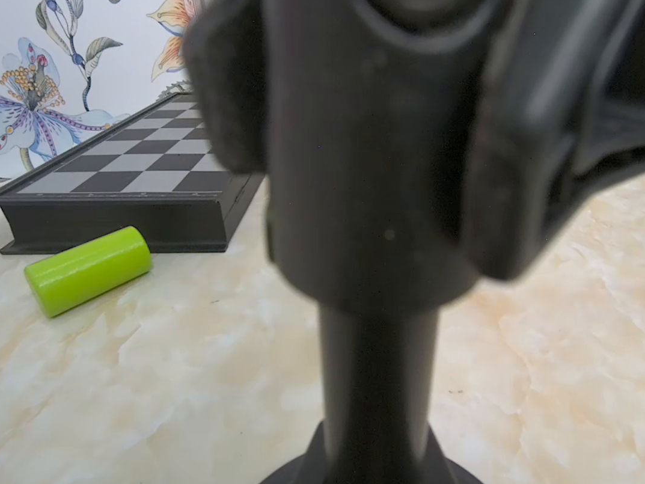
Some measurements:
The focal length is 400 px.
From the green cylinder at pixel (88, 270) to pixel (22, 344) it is 4.5 cm.
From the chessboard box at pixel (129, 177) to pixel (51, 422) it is 17.6 cm.
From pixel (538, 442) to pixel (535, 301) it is 9.1 cm.
